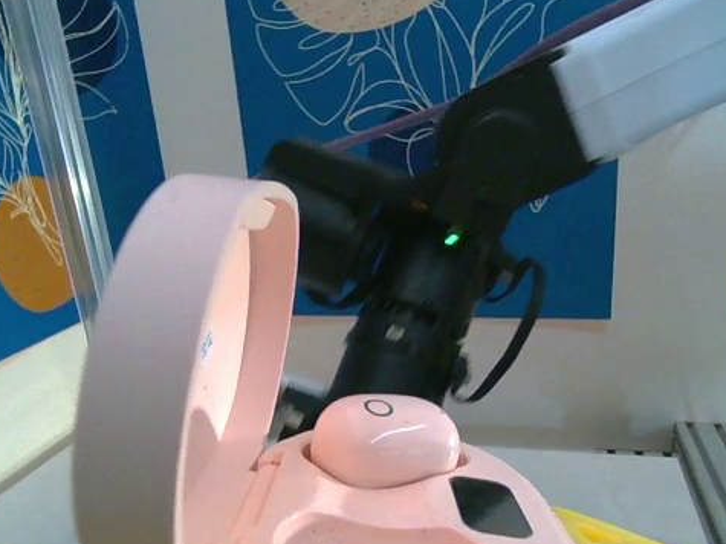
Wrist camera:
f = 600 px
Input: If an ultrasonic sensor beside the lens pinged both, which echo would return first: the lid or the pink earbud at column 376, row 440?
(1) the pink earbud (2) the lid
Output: (2)
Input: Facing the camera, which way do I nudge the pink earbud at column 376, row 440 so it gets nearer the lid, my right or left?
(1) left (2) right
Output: (2)
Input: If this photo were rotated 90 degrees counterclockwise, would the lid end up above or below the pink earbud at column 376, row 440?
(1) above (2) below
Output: (2)
